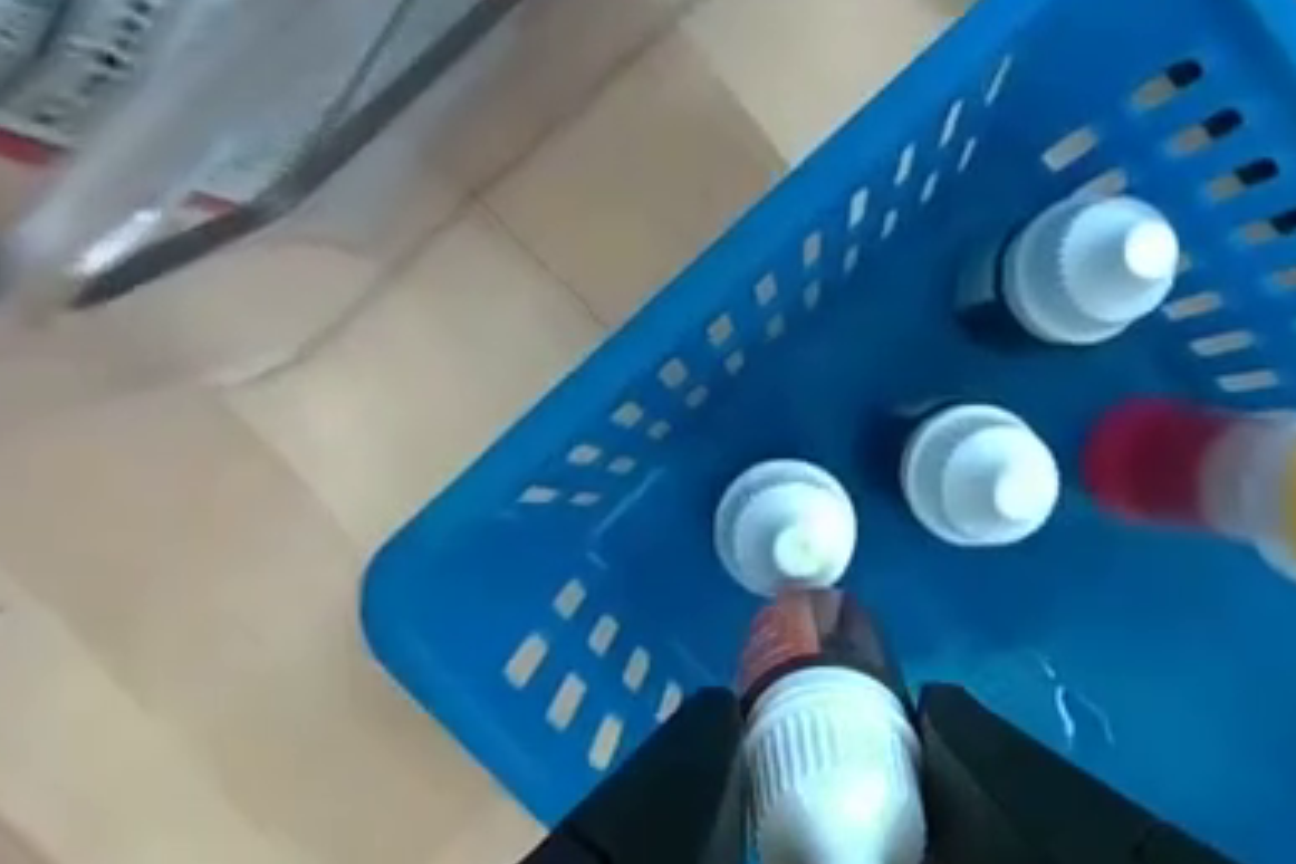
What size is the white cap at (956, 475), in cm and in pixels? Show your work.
True size ≈ 2.0 cm
Opposite edges: (902, 475), (1056, 475)
Size in the image = 1056 - 902 = 154 px
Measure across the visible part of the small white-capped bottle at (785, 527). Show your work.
True size ≈ 1.9 cm
Opposite edges: (714, 527), (855, 527)
Size in the image = 855 - 714 = 141 px
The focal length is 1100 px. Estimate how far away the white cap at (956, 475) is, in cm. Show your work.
Distance from the camera = focal length × true size / size in the image = 1100 × 2.0 / 154 = 14.3 cm
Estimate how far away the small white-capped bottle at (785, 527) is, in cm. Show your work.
Distance from the camera = focal length × true size / size in the image = 1100 × 1.9 / 141 = 14.8 cm
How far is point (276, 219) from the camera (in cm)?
16.1
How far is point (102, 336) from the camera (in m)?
0.16
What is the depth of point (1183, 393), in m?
0.16
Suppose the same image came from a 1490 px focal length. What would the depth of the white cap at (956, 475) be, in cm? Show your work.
Distance from the camera = focal length × true size / size in the image = 1490 × 2.0 / 154 = 19.4 cm
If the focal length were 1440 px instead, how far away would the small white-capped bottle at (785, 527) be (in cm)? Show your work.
Distance from the camera = focal length × true size / size in the image = 1440 × 1.9 / 141 = 19.4 cm
